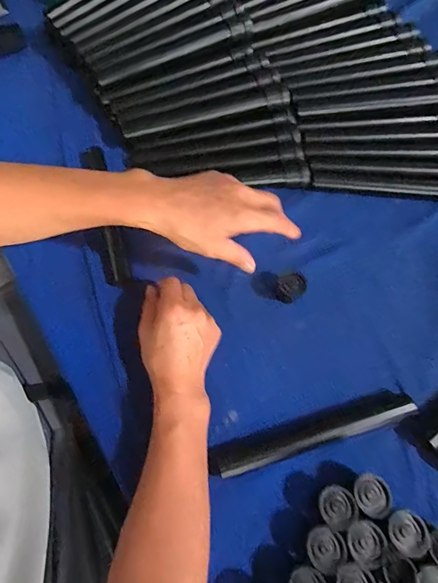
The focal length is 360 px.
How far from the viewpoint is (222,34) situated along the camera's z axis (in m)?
0.538

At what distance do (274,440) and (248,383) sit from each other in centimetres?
6.6

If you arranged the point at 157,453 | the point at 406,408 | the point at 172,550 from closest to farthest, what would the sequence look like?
1. the point at 172,550
2. the point at 157,453
3. the point at 406,408

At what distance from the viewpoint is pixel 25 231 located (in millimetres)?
338

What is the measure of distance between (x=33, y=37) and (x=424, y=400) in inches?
31.14

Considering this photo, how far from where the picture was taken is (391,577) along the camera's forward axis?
344mm

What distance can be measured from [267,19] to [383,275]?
44.1 centimetres

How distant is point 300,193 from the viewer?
0.515m

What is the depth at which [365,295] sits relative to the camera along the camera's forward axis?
18.72 inches

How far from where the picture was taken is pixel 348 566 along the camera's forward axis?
0.343 metres

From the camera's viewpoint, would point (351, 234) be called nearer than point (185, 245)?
No

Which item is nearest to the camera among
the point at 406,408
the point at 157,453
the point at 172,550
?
the point at 172,550

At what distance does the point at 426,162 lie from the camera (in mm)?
526

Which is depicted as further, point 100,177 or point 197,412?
point 197,412

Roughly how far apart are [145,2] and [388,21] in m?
0.386

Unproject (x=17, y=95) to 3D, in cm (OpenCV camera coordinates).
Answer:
(-35.3, -34.4, 60.1)

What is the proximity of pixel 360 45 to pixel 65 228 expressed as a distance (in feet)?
1.796

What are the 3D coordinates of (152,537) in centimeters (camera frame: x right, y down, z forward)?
(-5.9, 21.5, 32.1)

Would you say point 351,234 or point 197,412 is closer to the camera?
point 197,412

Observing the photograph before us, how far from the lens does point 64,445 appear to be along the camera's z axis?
47.9 centimetres

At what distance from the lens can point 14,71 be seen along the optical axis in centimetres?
59.5

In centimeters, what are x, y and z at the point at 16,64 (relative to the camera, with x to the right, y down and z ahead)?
(-35.1, -39.5, 59.5)

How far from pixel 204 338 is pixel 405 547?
10.39 inches
